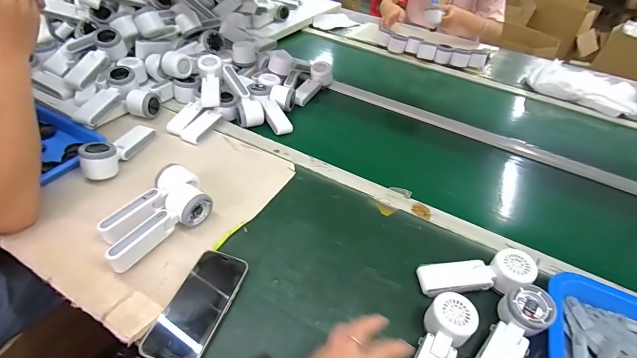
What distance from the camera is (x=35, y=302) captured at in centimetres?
66.6

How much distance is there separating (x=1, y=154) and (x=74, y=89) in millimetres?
310

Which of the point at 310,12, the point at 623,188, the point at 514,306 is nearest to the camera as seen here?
the point at 514,306

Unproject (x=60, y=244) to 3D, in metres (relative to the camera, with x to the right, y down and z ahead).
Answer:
(-0.402, 0.102, 0.522)

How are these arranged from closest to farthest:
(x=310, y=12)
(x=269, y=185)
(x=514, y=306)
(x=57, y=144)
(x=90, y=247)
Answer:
(x=514, y=306), (x=90, y=247), (x=269, y=185), (x=57, y=144), (x=310, y=12)

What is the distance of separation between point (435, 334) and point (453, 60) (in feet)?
3.36

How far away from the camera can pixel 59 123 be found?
0.73 meters

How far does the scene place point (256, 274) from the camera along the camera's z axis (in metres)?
0.52

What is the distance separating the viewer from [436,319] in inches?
17.33

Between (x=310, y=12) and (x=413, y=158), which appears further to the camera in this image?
(x=310, y=12)

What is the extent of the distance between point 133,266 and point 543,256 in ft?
2.22

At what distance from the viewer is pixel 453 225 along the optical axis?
2.014ft

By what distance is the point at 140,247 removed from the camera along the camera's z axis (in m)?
0.49

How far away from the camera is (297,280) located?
51.1cm

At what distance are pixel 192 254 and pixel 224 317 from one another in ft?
0.39

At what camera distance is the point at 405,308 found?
48.5 centimetres

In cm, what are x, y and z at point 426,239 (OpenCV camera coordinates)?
(18.5, 10.4, 57.4)

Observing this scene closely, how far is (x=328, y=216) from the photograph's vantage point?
59.8 centimetres

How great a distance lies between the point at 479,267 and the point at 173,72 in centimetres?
76.1

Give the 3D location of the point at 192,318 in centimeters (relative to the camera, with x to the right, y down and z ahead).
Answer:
(-16.8, 18.5, 44.6)

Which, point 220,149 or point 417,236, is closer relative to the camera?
point 417,236

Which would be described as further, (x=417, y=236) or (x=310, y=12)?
(x=310, y=12)

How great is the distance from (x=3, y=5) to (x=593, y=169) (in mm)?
1479
